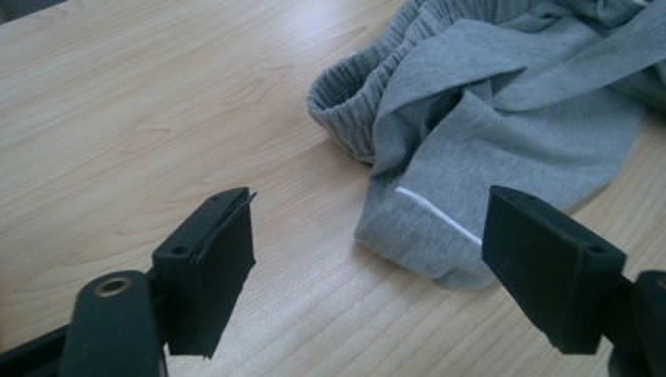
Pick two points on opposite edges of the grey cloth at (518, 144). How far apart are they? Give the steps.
Actual span: about 18.5 cm
Edge pixels: (341, 144), (630, 144)
Span in pixels = 630 - 341 = 289 px
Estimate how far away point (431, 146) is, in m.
0.173
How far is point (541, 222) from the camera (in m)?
0.078
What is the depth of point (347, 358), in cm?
16.2
